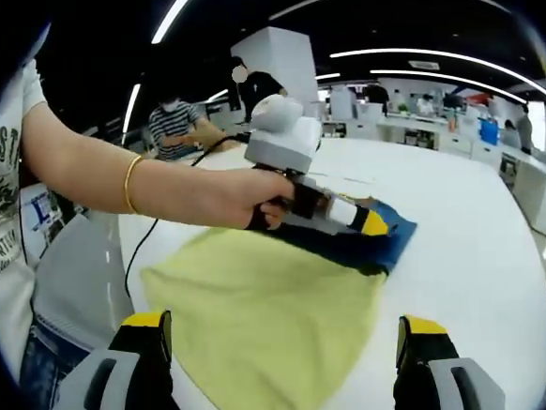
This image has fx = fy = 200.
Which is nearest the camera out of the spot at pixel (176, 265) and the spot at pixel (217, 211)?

The spot at pixel (217, 211)

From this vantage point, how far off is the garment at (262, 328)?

About 0.188 meters

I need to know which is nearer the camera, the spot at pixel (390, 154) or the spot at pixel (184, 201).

The spot at pixel (184, 201)

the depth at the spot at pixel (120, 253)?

About 0.393 meters

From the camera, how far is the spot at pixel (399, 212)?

About 0.336 meters

